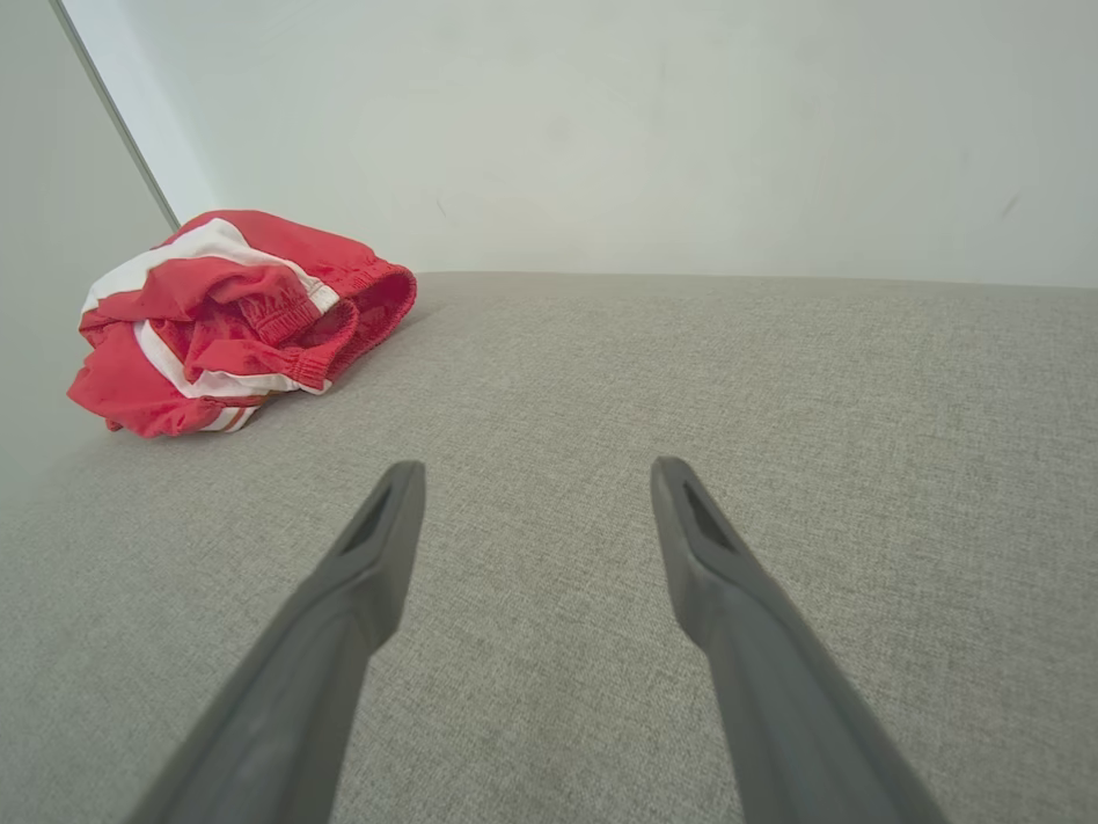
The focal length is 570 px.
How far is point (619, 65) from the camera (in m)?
0.508
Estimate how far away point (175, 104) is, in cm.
92.1
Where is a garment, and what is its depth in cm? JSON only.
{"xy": [233, 319], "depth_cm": 36.1}
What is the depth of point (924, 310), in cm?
29.6
